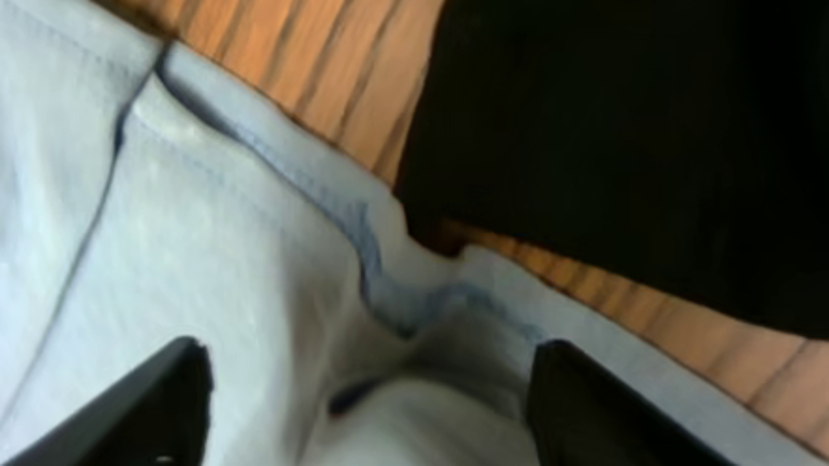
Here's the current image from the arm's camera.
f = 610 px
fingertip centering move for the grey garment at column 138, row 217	left by 51 mm, up by 1 mm
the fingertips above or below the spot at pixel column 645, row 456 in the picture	above
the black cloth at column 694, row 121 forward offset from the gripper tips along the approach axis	24 mm
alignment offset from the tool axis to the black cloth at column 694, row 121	right by 55 mm, up by 33 mm
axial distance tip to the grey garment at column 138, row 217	44 mm
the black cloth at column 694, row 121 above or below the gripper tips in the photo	above
